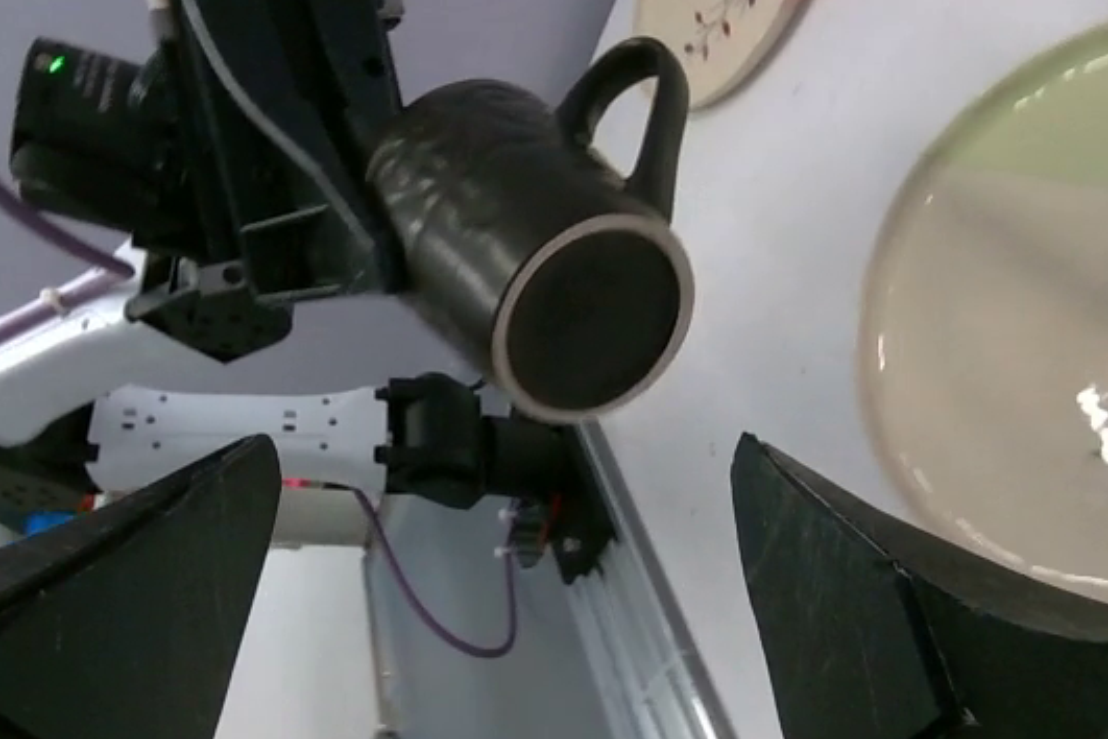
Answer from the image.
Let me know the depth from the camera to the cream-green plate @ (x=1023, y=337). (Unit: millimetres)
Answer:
316
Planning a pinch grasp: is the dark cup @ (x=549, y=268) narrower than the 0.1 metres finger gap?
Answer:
yes
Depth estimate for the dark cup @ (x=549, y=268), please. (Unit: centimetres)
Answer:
16.6
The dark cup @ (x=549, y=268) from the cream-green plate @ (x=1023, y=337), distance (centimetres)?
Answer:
24.0
